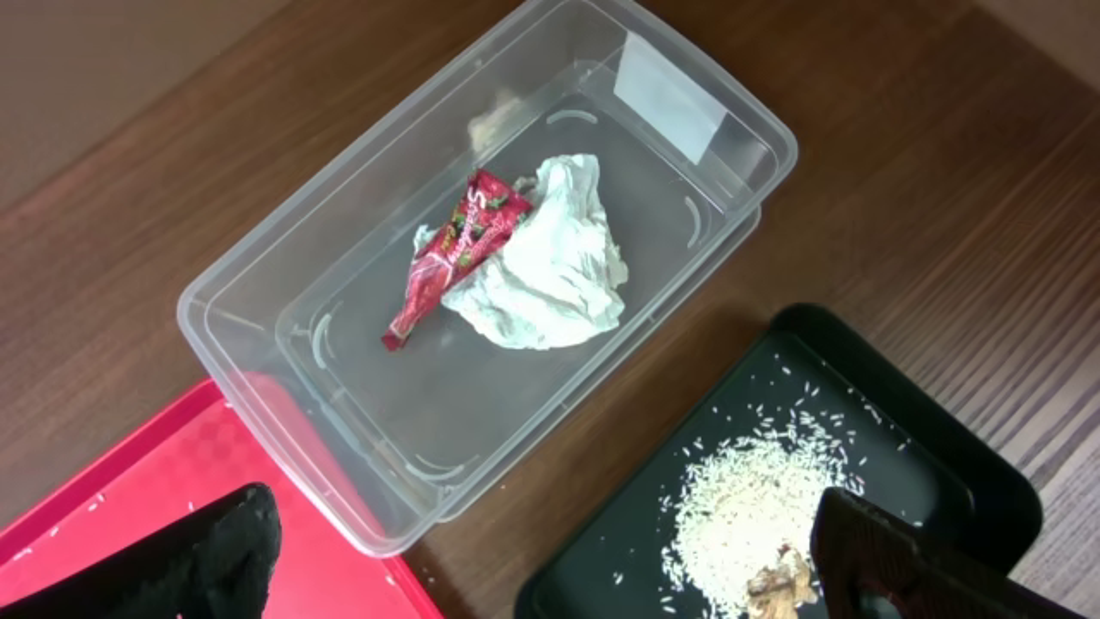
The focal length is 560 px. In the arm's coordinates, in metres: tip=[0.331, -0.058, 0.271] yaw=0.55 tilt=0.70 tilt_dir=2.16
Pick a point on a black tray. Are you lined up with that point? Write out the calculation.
Black tray: pixel (946, 484)
Spot straight below the gripper: (557, 475)
Gap right in the picture ≈ 0.255 m
Gap up in the picture ≈ -0.004 m
Picture right, in the arm's axes = (cos(yaw), sin(yaw)) = (cos(0.55), sin(0.55)) = (0.853, 0.523)
Picture up, in the arm's axes = (-sin(yaw), cos(yaw)) = (-0.523, 0.853)
Move = gap right × picture right + gap up × picture up = 0.255 × (0.853, 0.523) + (-0.004) × (-0.523, 0.853) = (0.220, 0.130) m
Target = tip + move = (0.331, -0.058) + (0.220, 0.130) = (0.551, 0.072) m
Distance to move = √(0.220² + 0.130²) = 0.256 m
Lined up (within 0.02 m)? 0.256 ≥ 0.02, so no
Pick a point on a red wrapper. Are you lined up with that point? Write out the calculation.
Red wrapper: pixel (490, 208)
Spot straight below the gripper: (557, 475)
Gap right in the picture ≈ -0.046 m
Gap up in the picture ≈ 0.174 m
Picture right, in the arm's axes = (cos(yaw), sin(yaw)) = (cos(0.55), sin(0.55)) = (0.853, 0.523)
Picture up, in the arm's axes = (-sin(yaw), cos(yaw)) = (-0.523, 0.853)
Move = gap right × picture right + gap up × picture up = -0.046 × (0.853, 0.523) + 0.174 × (-0.523, 0.853) = (-0.130, 0.124) m
Target = tip + move = (0.331, -0.058) + (-0.130, 0.124) = (0.201, 0.066) m
Distance to move = √((-0.130)² + 0.124²) = 0.180 m
Lined up (within 0.02 m)? 0.180 ≥ 0.02, so no
